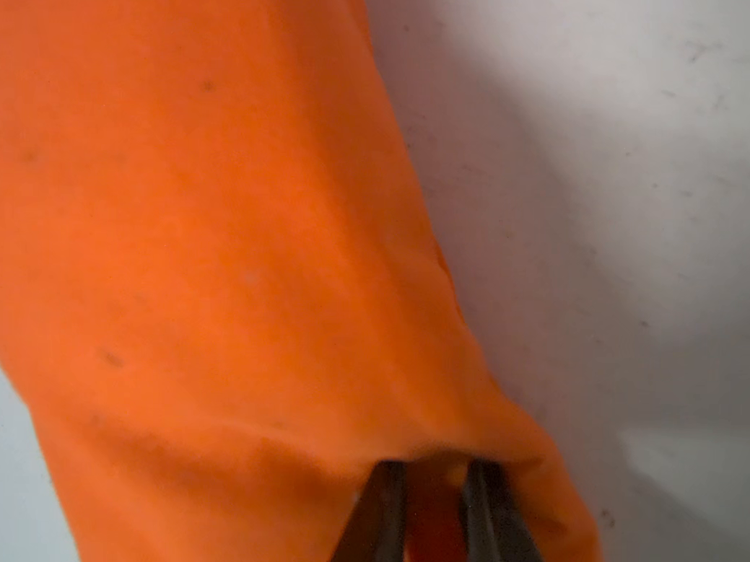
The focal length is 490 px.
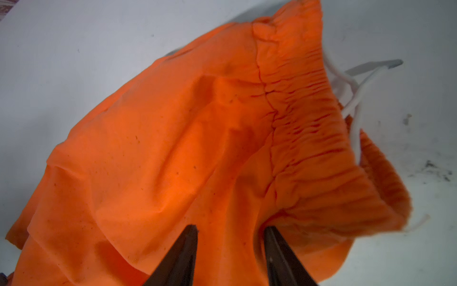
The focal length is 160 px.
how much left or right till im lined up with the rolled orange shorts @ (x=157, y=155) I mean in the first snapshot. Estimate: 46 mm left.
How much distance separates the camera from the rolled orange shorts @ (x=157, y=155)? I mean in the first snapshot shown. About 80 mm.
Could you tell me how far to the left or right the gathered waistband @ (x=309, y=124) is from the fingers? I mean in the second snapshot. 53 mm right, roughly.
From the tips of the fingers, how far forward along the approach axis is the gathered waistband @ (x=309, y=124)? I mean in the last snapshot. It's 39 mm.
